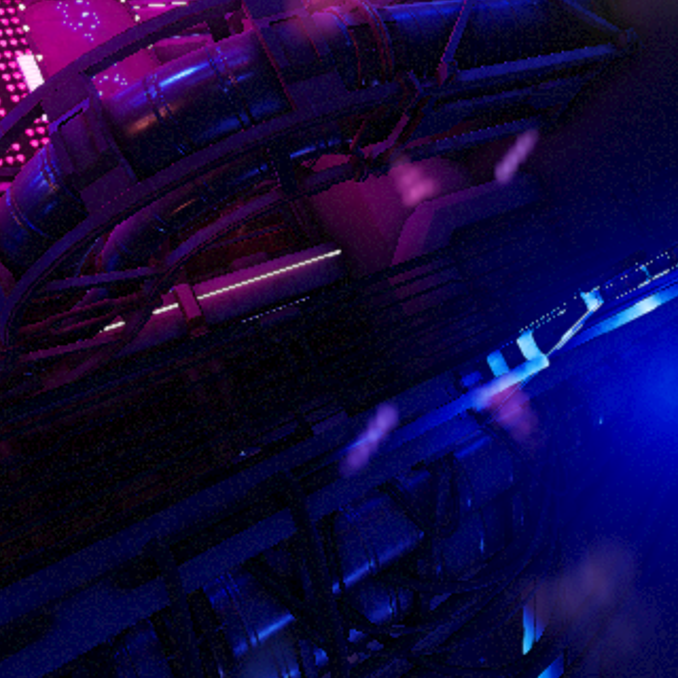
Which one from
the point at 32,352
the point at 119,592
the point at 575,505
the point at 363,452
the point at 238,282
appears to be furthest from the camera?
the point at 238,282

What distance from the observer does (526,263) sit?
13994mm

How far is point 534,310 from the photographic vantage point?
1370 centimetres

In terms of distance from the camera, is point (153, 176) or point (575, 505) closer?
point (153, 176)

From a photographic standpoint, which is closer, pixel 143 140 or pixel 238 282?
pixel 143 140

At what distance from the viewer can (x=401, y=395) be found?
674cm

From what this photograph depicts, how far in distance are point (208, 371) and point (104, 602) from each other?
13824 mm

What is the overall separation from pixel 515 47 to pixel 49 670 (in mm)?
9988

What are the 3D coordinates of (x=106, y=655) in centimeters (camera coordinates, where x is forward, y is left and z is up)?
(655, 190, -268)

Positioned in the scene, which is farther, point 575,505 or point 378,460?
point 575,505

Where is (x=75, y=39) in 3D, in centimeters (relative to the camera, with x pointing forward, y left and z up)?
(1926, 699, 825)

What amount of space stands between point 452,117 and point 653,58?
3.90 metres

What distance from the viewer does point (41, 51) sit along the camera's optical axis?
61.9 ft

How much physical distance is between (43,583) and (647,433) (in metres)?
8.18

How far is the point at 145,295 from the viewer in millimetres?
12500

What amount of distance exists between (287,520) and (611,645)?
8867 millimetres

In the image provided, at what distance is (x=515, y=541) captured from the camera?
8663 millimetres

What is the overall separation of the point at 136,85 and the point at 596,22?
731 cm

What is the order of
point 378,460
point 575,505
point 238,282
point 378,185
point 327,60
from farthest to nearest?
point 238,282, point 378,185, point 575,505, point 327,60, point 378,460

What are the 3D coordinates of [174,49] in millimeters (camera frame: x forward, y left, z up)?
(21731, 4989, 9177)

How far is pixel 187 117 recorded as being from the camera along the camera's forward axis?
9.01m

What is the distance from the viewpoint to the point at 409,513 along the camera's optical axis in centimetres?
711

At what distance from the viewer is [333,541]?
6.84 meters
